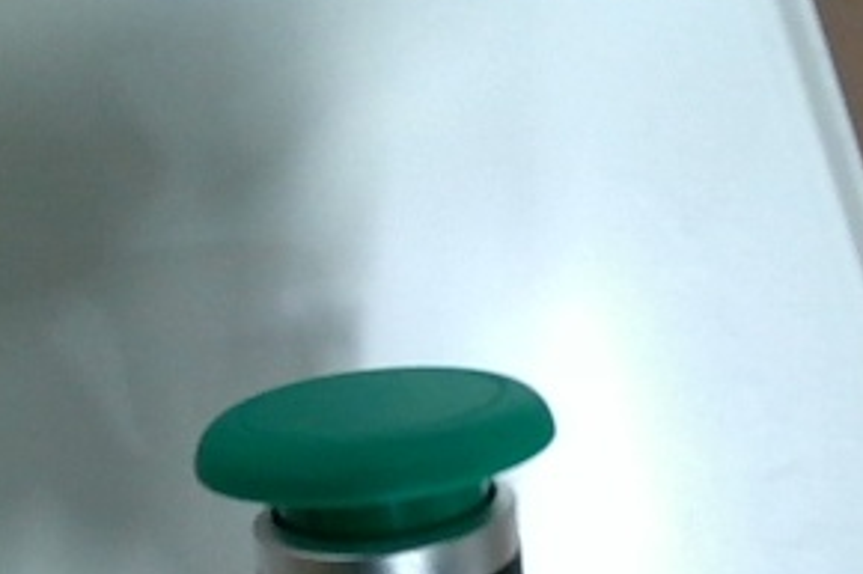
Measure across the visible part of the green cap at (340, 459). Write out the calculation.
Real span ≈ 3.7 cm
Edges: (197, 471), (547, 443)
Span in pixels = √((547 − 197)² + (471 − 443)²) = 351 px
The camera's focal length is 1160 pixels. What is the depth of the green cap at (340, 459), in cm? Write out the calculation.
Depth = focal length × real span ÷ span in pixels = 1160 × 3.7 ÷ 351 = 12.2 cm
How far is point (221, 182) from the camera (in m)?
0.228
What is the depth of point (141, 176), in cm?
22.6
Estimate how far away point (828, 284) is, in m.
0.256
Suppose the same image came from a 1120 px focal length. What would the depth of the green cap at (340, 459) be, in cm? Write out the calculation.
Depth = focal length × real span ÷ span in pixels = 1120 × 3.7 ÷ 351 = 11.8 cm
